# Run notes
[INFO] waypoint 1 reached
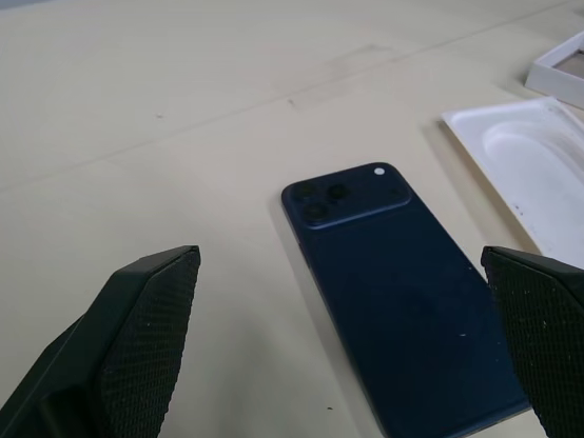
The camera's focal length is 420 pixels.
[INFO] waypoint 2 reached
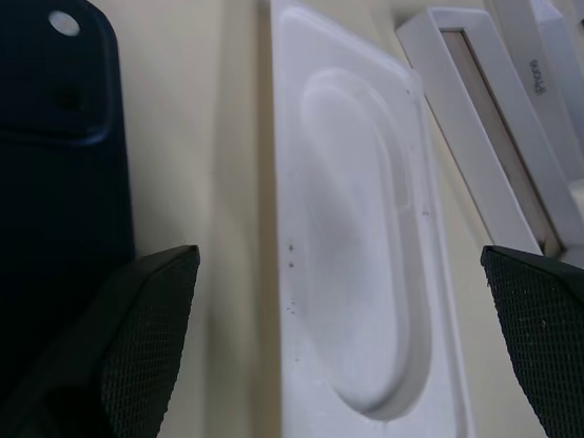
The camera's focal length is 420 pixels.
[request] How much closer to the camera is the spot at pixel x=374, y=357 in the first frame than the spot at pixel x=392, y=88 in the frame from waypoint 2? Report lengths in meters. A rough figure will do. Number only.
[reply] 0.04
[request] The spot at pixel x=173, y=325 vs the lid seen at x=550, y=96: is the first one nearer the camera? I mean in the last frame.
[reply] yes
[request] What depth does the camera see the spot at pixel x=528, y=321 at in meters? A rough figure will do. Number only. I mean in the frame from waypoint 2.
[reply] 0.08
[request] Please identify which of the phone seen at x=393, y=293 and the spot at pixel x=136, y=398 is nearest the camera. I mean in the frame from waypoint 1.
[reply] spot at pixel x=136, y=398
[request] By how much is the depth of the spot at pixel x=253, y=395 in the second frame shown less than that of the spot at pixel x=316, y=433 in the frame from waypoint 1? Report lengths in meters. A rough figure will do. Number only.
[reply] 0.04
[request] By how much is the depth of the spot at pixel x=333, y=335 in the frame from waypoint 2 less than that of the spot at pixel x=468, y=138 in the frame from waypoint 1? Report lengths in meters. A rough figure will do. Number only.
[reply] 0.13
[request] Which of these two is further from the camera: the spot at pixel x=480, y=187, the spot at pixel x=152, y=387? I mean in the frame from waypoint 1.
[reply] spot at pixel x=480, y=187
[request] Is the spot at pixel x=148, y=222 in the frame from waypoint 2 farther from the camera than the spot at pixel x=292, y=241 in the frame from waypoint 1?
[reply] no
